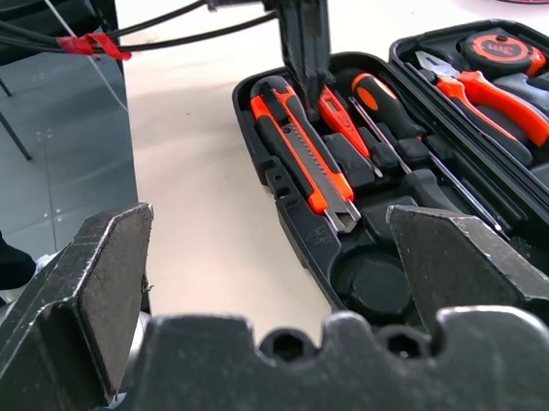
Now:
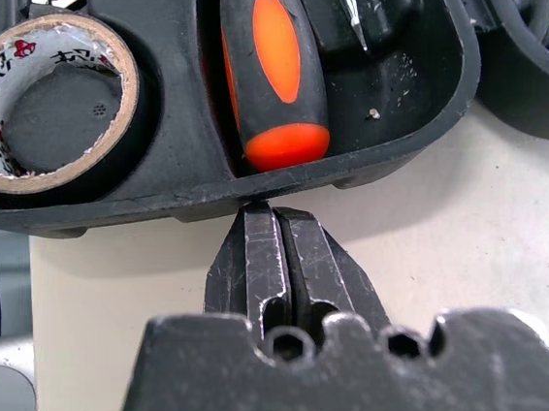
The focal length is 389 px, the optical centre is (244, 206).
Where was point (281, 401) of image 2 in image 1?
on the gripper
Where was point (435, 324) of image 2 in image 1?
on the gripper
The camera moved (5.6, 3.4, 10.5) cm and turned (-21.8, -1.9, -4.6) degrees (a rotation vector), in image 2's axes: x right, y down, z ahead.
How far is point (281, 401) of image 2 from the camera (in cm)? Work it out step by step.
Same point in image 1: it moves with the camera, so can't triangulate
Estimated depth ≈ 4.2 cm
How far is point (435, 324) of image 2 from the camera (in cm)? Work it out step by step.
Same point in image 1: it moves with the camera, so can't triangulate
Estimated depth ≈ 5.0 cm
